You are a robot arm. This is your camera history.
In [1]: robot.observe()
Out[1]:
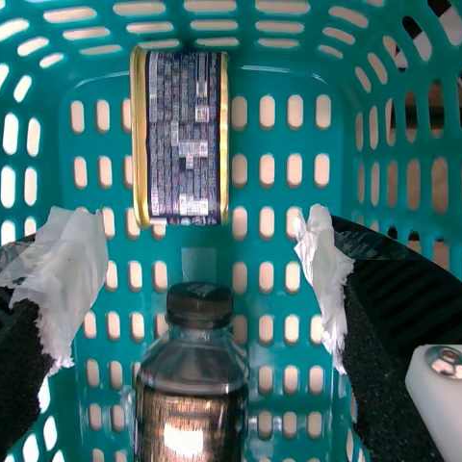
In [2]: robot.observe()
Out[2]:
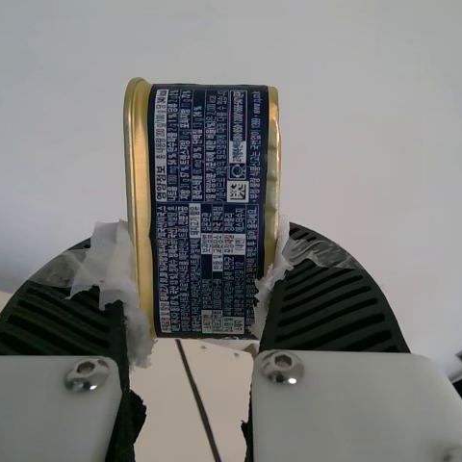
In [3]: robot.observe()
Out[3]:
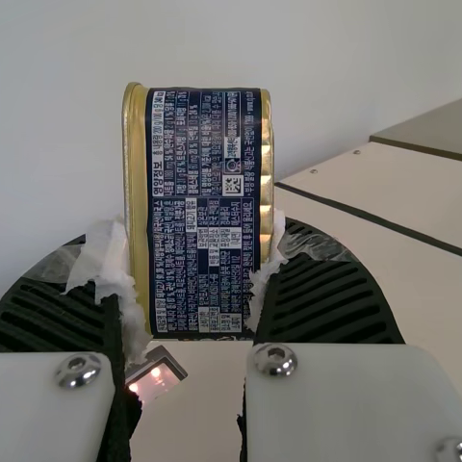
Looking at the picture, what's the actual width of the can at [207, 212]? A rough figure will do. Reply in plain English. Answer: The can at [207, 212] is approximately 4 centimeters in width.
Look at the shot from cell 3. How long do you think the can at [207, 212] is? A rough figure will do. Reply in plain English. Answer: The longest side of the can at [207, 212] is approximately 8 centimeters.
